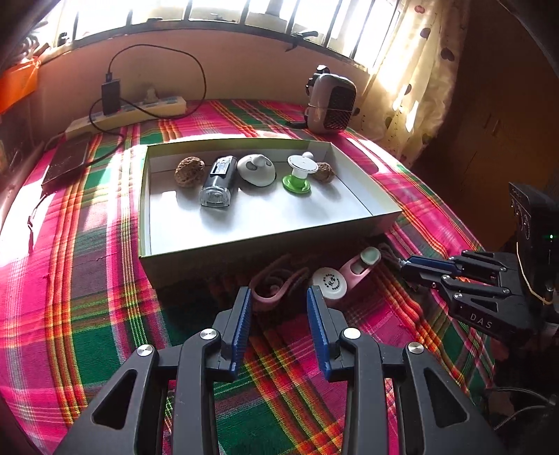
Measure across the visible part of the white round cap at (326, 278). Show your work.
Real span ≈ 2.6 cm
Endpoints: (317, 269), (343, 296)
Span in pixels = √((343 − 317)² + (296 − 269)²) = 37 px
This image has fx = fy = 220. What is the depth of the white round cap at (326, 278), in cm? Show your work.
Depth = focal length × real span ÷ span in pixels = 220 × 2.6 ÷ 37 = 15.5 cm
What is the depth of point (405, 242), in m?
0.233
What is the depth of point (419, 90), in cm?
54.9
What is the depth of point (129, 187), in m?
0.183
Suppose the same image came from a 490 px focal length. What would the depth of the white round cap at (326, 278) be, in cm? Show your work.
Depth = focal length × real span ÷ span in pixels = 490 × 2.6 ÷ 37 = 34.4 cm
